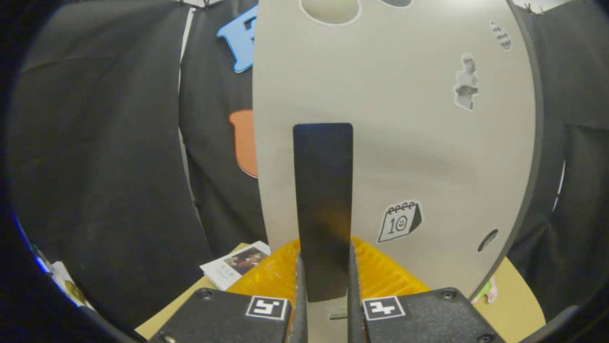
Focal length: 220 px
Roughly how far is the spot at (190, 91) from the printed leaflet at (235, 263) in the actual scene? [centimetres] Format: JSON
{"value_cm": 72.4}
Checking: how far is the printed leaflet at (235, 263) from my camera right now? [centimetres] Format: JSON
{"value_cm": 29.8}
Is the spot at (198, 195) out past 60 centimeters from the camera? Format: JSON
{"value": true}
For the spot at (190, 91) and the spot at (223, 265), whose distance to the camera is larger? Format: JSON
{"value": "spot at (190, 91)"}
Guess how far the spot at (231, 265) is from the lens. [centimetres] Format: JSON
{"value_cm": 29.2}
